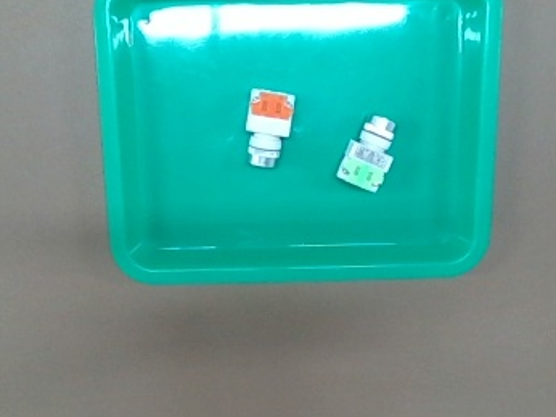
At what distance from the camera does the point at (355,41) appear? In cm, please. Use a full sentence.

From the viewpoint of this photo, the point at (355,41) is 54.2 cm away.

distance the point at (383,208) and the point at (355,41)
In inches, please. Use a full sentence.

The point at (383,208) and the point at (355,41) are 5.9 in apart.

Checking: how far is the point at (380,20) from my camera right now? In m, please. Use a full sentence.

Relative to the camera, the point at (380,20) sits at a depth of 0.539 m.

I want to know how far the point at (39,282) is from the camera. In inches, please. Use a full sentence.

The estimated depth of the point at (39,282) from the camera is 22.4 in.

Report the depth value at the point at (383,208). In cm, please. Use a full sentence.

The estimated depth of the point at (383,208) from the camera is 57.0 cm.

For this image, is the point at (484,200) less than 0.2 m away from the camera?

Nope

